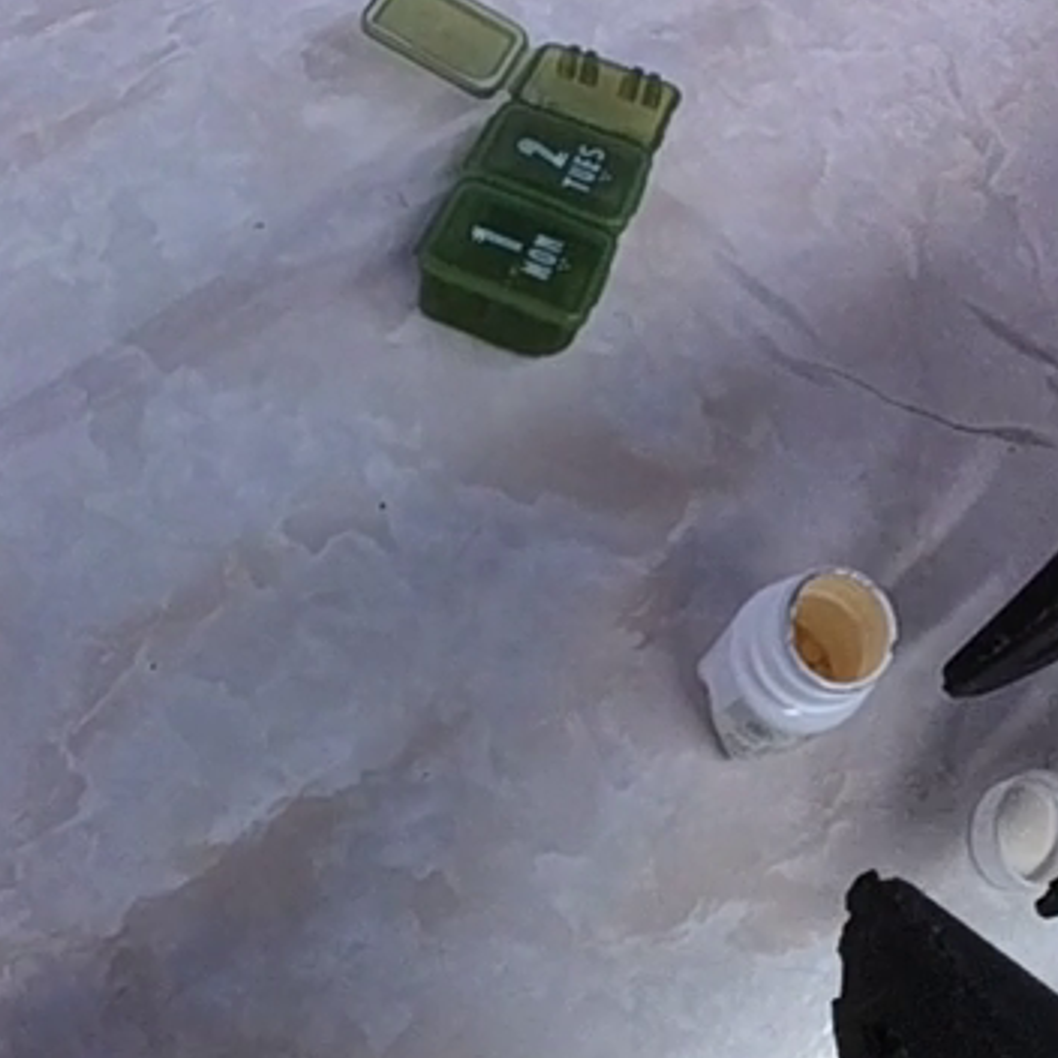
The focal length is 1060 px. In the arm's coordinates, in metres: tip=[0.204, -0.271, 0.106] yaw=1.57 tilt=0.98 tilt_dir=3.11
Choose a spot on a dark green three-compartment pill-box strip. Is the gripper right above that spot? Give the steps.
Dark green three-compartment pill-box strip: pixel (518, 247)
Where the gripper would land: (365, 976)
Error right in the image ≈ 0.035 m
Error up in the image ≈ 0.148 m
Image right, in the arm's axes = (cos(yaw), sin(yaw)) = (cos(1.57), sin(1.57)) = (0.001, 1.000)
Image up, in the arm's axes = (-sin(yaw), cos(yaw)) = (-1.000, 0.001)
Move = error right * image right + error up * image up = 0.035 * (0.001, 1.000) + 0.148 * (-1.000, 0.001) = (-0.148, 0.035) m
Goal = tip + move = (0.204, -0.271) + (-0.148, 0.035) = (0.056, -0.236) m
Length of the move = sqrt((-0.148)^2 + 0.035^2) = 0.152 m
Lined up (within 0.02 m)? 0.152 >= 0.02, so no
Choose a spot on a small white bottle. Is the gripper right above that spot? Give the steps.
Small white bottle: pixel (801, 659)
Where the gripper would land: (365, 976)
Error right in the image ≈ 0.073 m
Error up in the image ≈ 0.046 m
Image right, in the arm's axes = (cos(yaw), sin(yaw)) = (cos(1.57), sin(1.57)) = (0.001, 1.000)
Image up, in the arm's axes = (-sin(yaw), cos(yaw)) = (-1.000, 0.001)
Move = error right * image right + error up * image up = 0.073 * (0.001, 1.000) + 0.046 * (-1.000, 0.001) = (-0.046, 0.073) m
Goal = tip + move = (0.204, -0.271) + (-0.046, 0.073) = (0.158, -0.198) m
Length of the move = sqrt((-0.046)^2 + 0.073^2) = 0.086 m
Lined up (within 0.02 m)? 0.086 >= 0.02, so no
